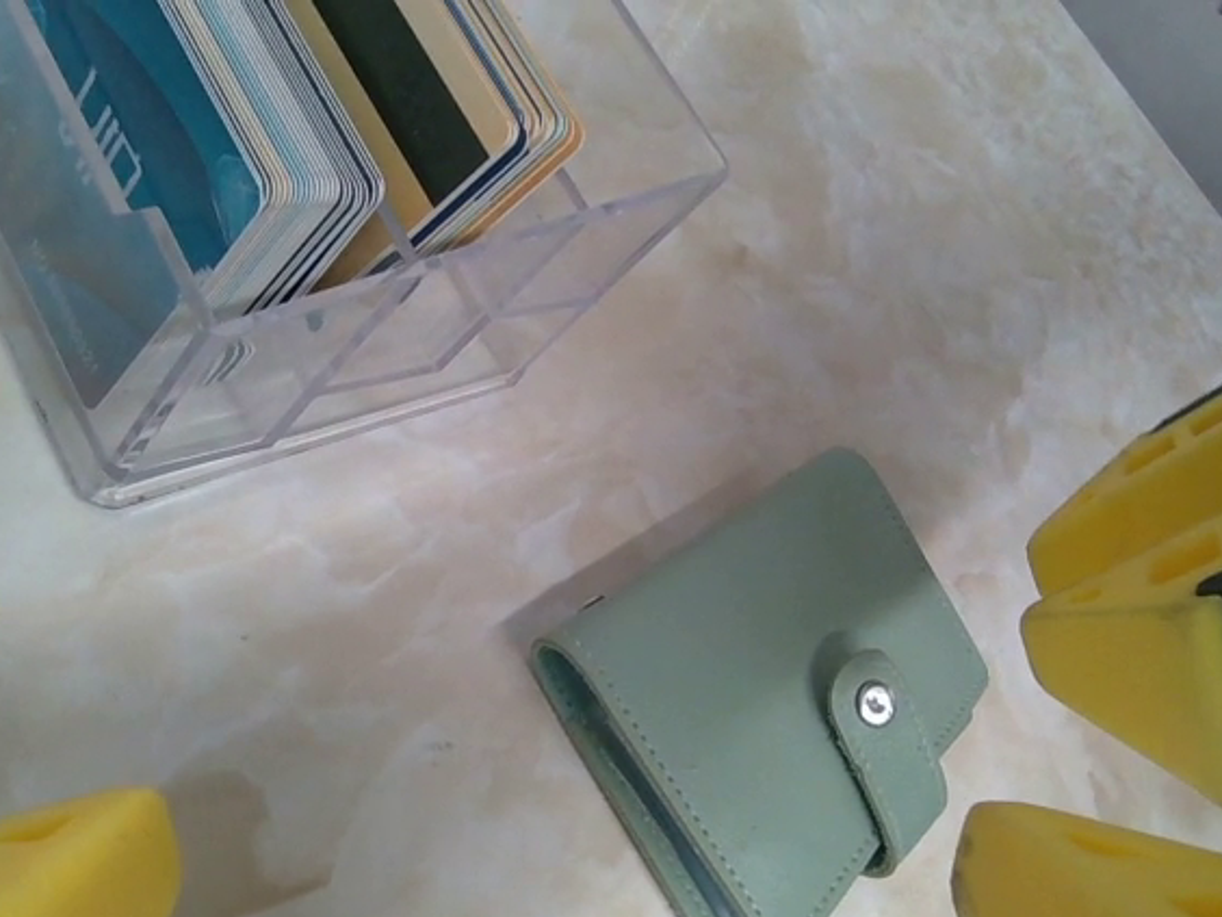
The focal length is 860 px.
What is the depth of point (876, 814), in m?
0.178
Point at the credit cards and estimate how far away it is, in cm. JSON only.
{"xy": [315, 133], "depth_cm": 13.0}
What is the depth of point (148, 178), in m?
0.130
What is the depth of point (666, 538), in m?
0.203
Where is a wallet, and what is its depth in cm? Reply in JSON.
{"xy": [757, 694], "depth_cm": 17.9}
